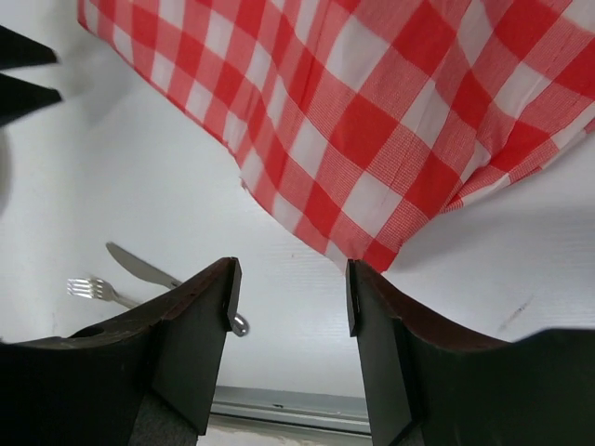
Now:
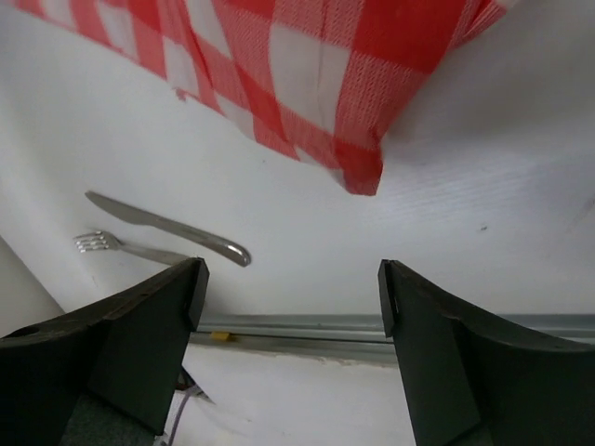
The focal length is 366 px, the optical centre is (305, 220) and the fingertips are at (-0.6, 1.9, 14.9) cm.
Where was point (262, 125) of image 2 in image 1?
[308, 224]
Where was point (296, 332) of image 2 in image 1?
[258, 413]
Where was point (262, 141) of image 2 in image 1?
[298, 235]
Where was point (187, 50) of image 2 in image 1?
[262, 161]
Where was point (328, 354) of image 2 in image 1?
[287, 434]
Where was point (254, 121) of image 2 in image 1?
[301, 220]
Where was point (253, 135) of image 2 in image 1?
[292, 229]
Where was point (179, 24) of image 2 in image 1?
[269, 146]
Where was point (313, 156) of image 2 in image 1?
[342, 250]
